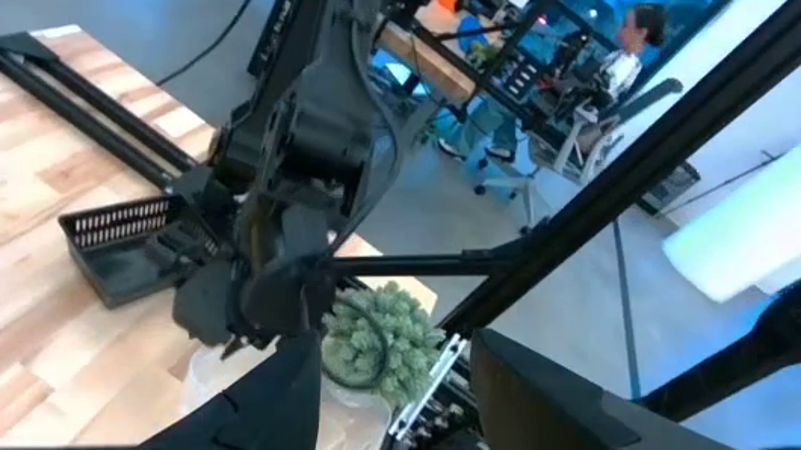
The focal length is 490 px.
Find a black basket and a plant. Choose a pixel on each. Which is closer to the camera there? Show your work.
Black basket: at (142, 242), depth ~ 60.9 cm
Plant: at (381, 345), depth ~ 53.8 cm
Depths: 53.8 < 60.9
Closer: plant
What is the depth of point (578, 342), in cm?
280.7
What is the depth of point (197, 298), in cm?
40.2
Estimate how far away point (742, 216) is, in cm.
380.3
